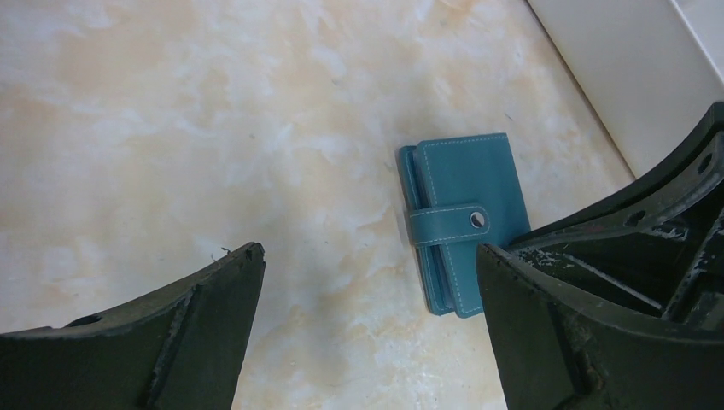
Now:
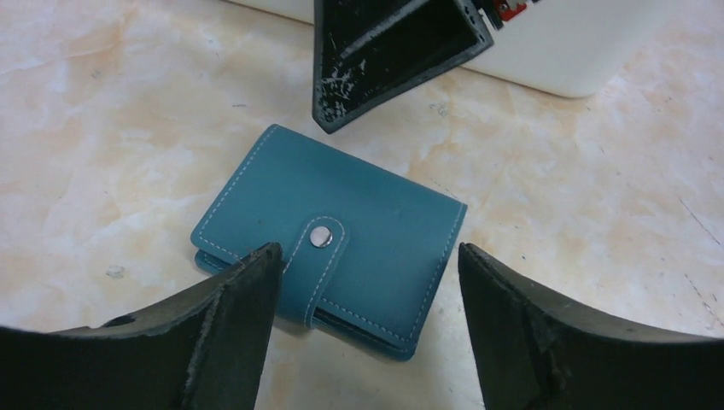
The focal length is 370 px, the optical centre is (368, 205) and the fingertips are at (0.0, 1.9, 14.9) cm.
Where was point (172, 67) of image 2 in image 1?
[487, 56]
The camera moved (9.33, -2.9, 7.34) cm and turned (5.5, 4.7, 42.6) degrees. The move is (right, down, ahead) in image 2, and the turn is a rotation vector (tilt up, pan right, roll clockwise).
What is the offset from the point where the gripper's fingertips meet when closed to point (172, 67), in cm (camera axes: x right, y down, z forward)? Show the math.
In image 1: (487, 56)
Lens distortion: small
With the camera's turn undone = (487, 56) rotated by (-5.5, -4.7, -42.6) degrees = (341, 66)
Disparity in x = 341 − 172 = 169 px
Pixels from centre = 341 − 368 = -27 px
Depth = (focal length × move right − pixels from centre × move ahead) / disparity = (370 × 9.33 − (-27) × 7.34) / 169 = (3452.1 − (-198.18)) / 169 = 3650.28 / 169 = 21.6 cm
Right of the camera = (x − centre x) × depth / focal length = (172 − 368) × 21.6 / 370 = -11.4 cm
Down from the camera = (y − centre y) × depth / focal length = (67 − 205) × 21.6 / 370 = -8.1 cm
Offset = (right, down, depth) − fingertips = (-11.4, -8.1, 21.6) − (0.0, 1.9, 14.9) = (-11.4, -10.0, 6.7) cm
Between the fingers? no
